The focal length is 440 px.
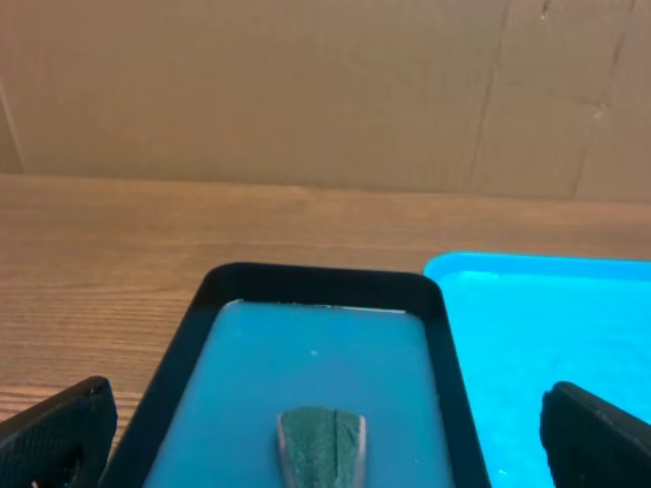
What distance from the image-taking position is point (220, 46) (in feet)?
1.754

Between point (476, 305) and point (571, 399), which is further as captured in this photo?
point (476, 305)

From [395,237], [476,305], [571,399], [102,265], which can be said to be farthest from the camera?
[395,237]

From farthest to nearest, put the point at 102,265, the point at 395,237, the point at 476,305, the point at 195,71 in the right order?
the point at 195,71 > the point at 395,237 > the point at 102,265 > the point at 476,305

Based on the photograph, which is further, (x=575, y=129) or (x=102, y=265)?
(x=575, y=129)

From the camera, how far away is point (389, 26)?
51.3 cm

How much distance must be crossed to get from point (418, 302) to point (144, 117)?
44.1cm

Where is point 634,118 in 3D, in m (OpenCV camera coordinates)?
(0.393, -0.160, 0.551)

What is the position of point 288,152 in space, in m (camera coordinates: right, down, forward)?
(-0.050, -0.123, 0.596)

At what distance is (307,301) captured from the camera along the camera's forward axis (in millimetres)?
375

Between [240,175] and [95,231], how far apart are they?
203 millimetres

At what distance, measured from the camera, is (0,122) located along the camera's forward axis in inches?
23.54

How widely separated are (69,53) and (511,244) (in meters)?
0.581

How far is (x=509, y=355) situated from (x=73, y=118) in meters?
0.597

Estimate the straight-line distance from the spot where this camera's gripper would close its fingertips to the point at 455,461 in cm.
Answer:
19.5

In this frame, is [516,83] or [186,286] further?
[516,83]

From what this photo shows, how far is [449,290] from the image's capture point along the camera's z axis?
16.00 inches

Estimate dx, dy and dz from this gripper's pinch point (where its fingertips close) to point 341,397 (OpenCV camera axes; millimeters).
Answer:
(10, 69, 199)

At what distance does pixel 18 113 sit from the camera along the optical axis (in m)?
0.590

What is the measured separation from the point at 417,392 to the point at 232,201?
36.0cm

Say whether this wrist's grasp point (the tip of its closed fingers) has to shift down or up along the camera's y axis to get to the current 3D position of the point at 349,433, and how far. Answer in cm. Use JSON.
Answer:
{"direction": "down", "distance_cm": 7.2}

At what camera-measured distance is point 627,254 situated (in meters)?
0.476

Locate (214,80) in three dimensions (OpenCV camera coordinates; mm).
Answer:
(-139, -205, 555)

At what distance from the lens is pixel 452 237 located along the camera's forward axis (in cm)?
49.7

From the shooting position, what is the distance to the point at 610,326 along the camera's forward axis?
36.9 cm

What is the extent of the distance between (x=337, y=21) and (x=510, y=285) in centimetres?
35.5

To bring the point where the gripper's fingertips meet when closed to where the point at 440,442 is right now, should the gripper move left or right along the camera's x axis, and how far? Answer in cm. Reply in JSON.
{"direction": "right", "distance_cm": 7.0}
